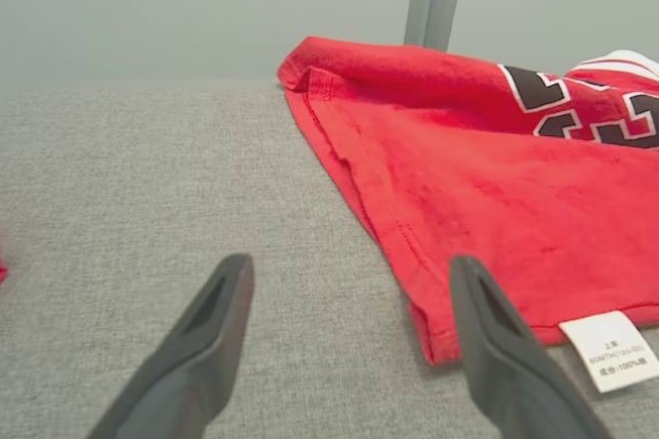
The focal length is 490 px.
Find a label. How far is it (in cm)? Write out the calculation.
Location: (612, 350)
Endpoints: (593, 316), (633, 384)
Size in the image = sqrt((633 - 593)^2 + (384 - 316)^2) = 79 px
Physical size: about 2.8 cm
Depth = focal length * physical size / size in the image = 490 * 2.8 / 79 = 17.4 cm
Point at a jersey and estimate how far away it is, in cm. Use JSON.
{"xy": [578, 208], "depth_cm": 24.0}
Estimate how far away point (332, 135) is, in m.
0.296
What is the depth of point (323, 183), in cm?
26.5
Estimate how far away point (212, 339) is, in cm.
7.9
